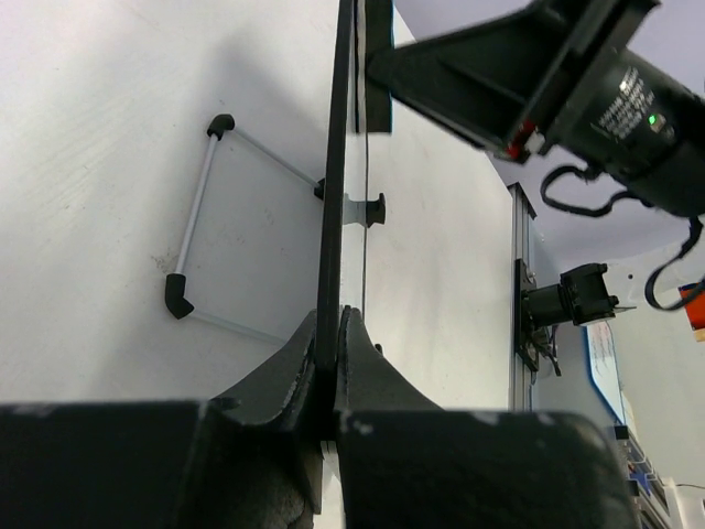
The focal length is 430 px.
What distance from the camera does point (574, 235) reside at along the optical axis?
0.941 meters

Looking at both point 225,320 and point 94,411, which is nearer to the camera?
point 94,411

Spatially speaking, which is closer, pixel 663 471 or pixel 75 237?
pixel 75 237

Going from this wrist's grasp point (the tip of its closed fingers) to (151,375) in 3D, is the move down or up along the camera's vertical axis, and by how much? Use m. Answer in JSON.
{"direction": "down", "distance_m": 0.038}

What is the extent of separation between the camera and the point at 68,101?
23.4 centimetres

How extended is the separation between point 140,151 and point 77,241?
0.072 meters

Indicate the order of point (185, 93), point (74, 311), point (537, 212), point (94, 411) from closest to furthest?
1. point (94, 411)
2. point (74, 311)
3. point (185, 93)
4. point (537, 212)

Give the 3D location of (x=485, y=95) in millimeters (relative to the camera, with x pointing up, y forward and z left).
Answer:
(89, 219, -69)

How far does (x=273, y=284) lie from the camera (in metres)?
0.310

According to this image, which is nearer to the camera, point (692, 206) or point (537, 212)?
point (692, 206)

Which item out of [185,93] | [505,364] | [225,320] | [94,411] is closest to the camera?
[94,411]

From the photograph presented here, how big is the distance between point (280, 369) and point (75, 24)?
0.271m

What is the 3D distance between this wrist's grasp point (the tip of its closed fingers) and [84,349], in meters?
0.136

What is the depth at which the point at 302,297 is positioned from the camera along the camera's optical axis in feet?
1.076

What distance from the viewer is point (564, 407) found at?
724mm

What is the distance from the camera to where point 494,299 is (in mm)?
625

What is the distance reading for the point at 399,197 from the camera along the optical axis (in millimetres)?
495

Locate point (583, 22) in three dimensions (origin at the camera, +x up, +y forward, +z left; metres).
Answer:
(0.114, 0.197, -0.107)

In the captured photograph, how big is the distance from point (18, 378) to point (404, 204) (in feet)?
1.302

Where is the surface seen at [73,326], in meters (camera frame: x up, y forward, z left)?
(-0.027, 0.204, 0.132)

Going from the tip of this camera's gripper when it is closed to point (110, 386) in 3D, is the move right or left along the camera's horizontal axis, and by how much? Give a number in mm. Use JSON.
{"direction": "left", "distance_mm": 112}

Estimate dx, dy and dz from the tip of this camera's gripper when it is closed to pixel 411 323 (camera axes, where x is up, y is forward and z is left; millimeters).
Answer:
(-37, 285, -66)

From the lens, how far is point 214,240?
281 mm

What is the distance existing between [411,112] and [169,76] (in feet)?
1.235

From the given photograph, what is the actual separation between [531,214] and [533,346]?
0.374 m

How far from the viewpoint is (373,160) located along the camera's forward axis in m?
0.475

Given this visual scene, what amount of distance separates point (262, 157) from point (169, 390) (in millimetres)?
191
